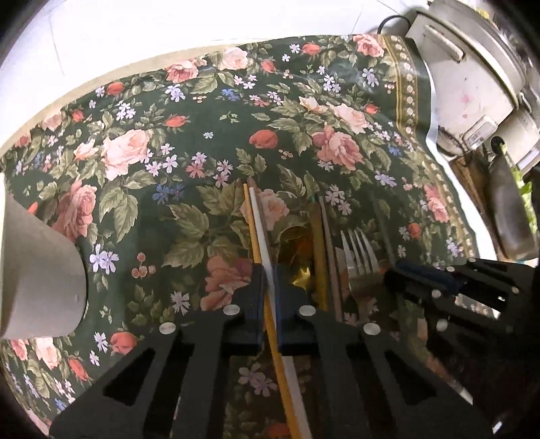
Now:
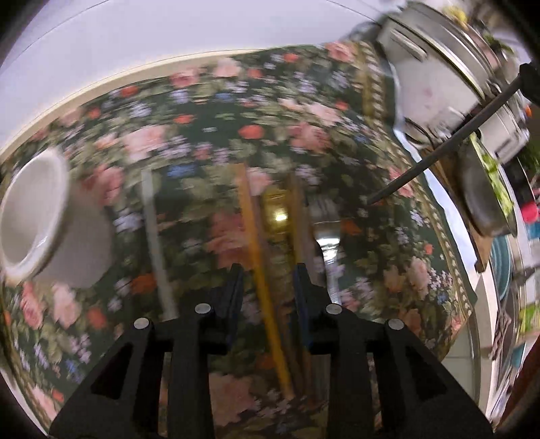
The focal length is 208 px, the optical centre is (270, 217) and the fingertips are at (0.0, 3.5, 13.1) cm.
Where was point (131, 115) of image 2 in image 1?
[115, 118]
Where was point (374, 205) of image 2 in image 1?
[413, 239]
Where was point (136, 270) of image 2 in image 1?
[112, 326]
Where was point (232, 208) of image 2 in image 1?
[236, 249]
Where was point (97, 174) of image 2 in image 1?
[72, 192]
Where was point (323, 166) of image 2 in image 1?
[354, 187]
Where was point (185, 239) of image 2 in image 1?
[173, 293]
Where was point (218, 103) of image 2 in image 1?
[222, 102]
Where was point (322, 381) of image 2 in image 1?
out of view
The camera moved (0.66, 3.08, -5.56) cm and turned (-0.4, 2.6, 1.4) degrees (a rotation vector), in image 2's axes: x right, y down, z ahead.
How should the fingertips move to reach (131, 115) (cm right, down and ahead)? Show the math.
In image 1: (115, 118)
Lens distortion: too large to triangulate
Estimated depth ~ 20.9 cm
Right of the camera ~ -18.8 cm
Down from the camera ~ -13.8 cm
From the fingertips = (right, down, depth) - fingertips = (-18.8, -13.8, 20.9) - (0.0, 3.5, 13.1) = (-18.8, -17.3, 7.8) cm
Between the fingers? no
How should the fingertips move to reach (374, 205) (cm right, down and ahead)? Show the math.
In image 1: (413, 239)
Lens distortion: too large to triangulate
Estimated depth ~ 23.0 cm
Right of the camera ~ 12.6 cm
Down from the camera ~ -1.5 cm
From the fingertips = (right, down, depth) - fingertips = (12.6, -1.5, 23.0) - (0.0, 3.5, 13.1) = (12.6, -5.0, 9.9) cm
Between the fingers? no
